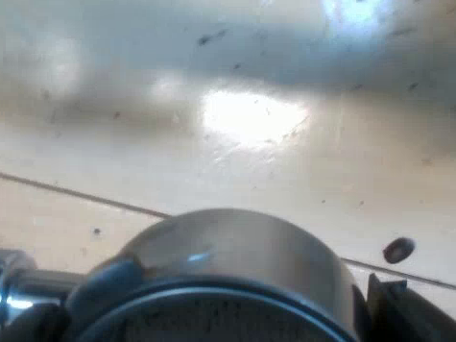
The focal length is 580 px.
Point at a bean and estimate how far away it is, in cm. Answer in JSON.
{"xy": [397, 250], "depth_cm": 23.7}
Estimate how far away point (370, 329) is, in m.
0.109
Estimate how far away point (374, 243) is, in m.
0.239
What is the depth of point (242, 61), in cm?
22.9
